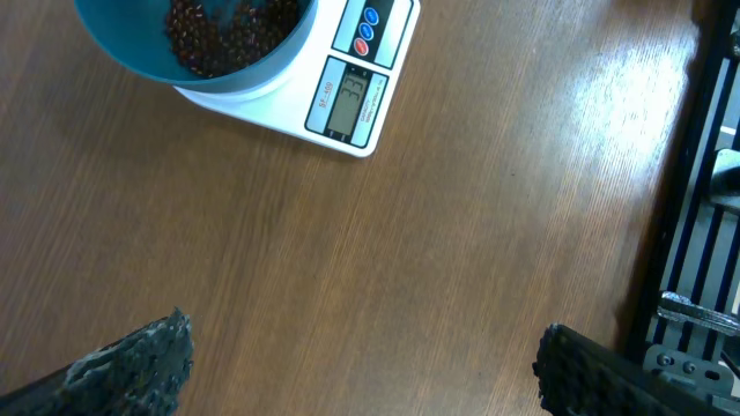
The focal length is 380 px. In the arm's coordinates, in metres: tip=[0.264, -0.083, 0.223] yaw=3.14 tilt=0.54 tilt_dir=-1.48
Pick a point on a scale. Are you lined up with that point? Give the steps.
Scale: pixel (322, 102)
Spot straight below the gripper: (383, 268)
Error right in the picture ≈ -0.053 m
Error up in the picture ≈ 0.142 m
Picture right, in the arm's axes = (cos(yaw), sin(yaw)) = (cos(3.14), sin(3.14)) = (-1.000, 0.002)
Picture up, in the arm's axes = (-sin(yaw), cos(yaw)) = (-0.002, -1.000)
Move = error right × picture right + error up × picture up = -0.053 × (-1.000, 0.002) + 0.142 × (-0.002, -1.000) = (0.053, -0.142) m
Goal = tip + move = (0.264, -0.083) + (0.053, -0.142) = (0.317, -0.225) m
Length of the move = √(0.053² + (-0.142)²) = 0.152 m
Lined up (within 0.02 m)? 0.152 ≥ 0.02, so no
